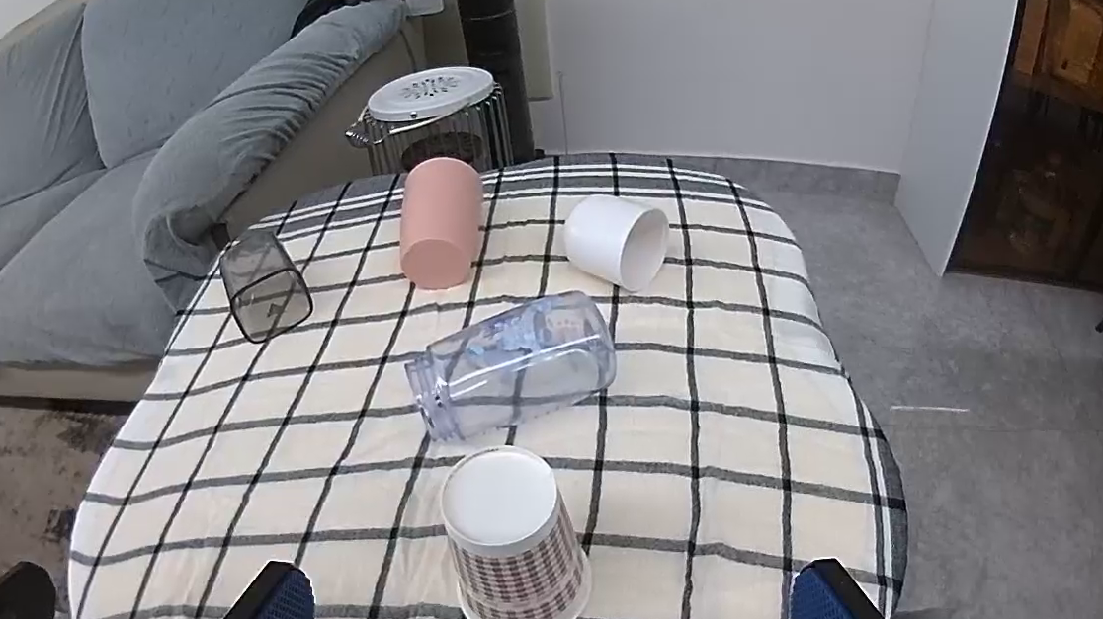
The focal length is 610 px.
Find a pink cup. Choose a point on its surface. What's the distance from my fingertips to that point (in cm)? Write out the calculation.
Where the fingertips would meet: at (553, 564), depth ≈ 12.9 cm
Pink cup: at (437, 223), depth ≈ 48.2 cm
Ahead = object depth − fingertip depth = 48.2 − 12.9 = 35.3 cm
Right of the fingertips ≈ -9.2 cm
Down from the fingertips ≈ -17.9 cm
Total distance = √(ahead² + right² + down²) = √(35.3² + (-9.2)² + (-17.9)²) = 40.6 cm
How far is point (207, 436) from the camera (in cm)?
42.7
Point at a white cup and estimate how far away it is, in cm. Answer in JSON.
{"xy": [618, 240], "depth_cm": 44.5}
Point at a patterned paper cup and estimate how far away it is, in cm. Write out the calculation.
Pixel: (519, 559)
Edges: (451, 559), (575, 532)
Size in pixels = √((575 − 451)² + (559 − 532)²) = 127 px
True size ≈ 5.8 cm
Distance = focal length × true size / size in pixels = 610 × 5.8 / 127 = 27.9 cm
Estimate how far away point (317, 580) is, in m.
0.34
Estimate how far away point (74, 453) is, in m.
1.09
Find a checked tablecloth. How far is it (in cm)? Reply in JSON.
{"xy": [642, 529], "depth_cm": 34.8}
